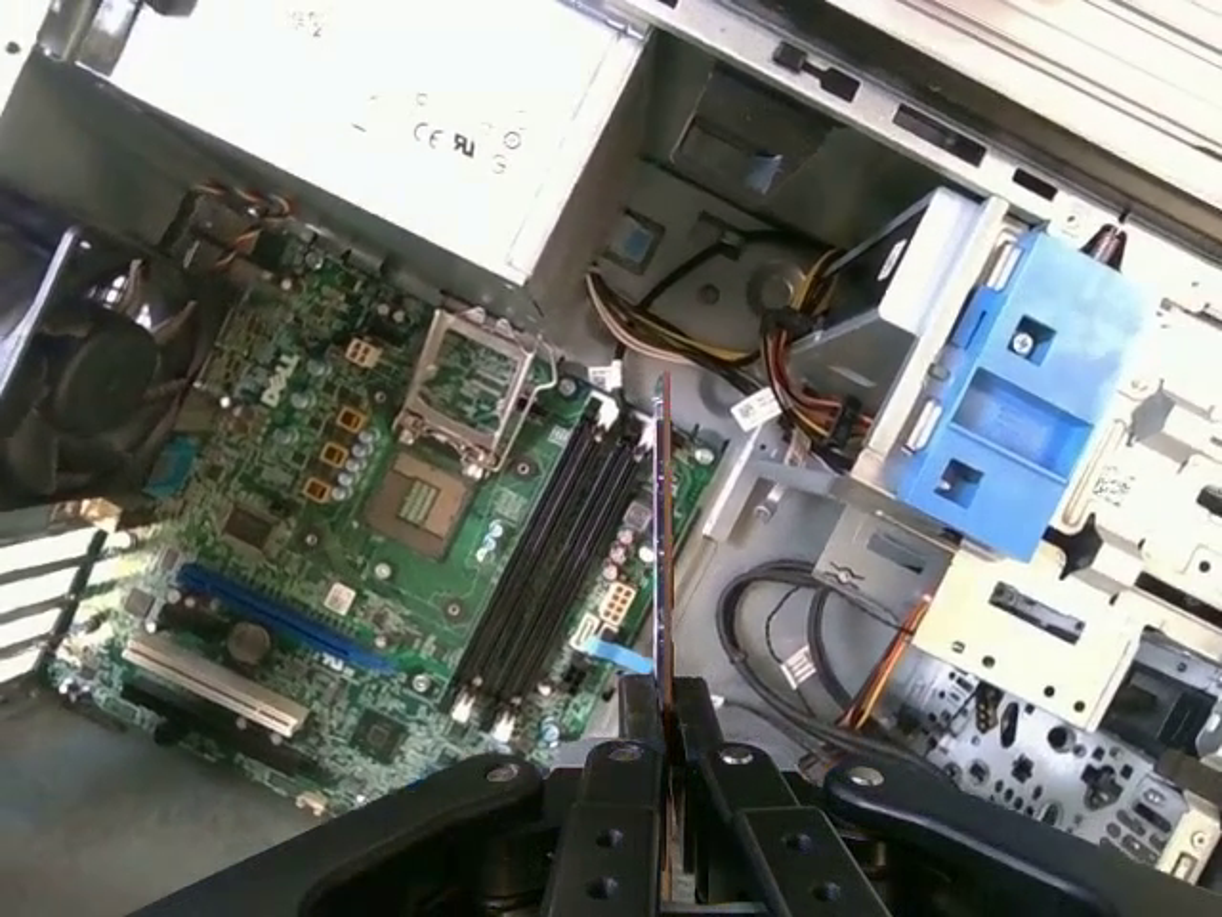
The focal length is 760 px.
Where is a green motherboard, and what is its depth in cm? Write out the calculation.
Location: (302, 520)
Edges: (280, 791), (494, 326)
Span in pixels = √((494 - 280)² + (791 - 326)²) = 512 px
Actual span ≈ 24.6 cm
Depth = focal length · actual span / span in pixels = 760 · 24.6 / 512 = 36.5 cm
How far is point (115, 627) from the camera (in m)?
0.358
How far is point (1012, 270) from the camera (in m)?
0.206
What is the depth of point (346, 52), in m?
0.208
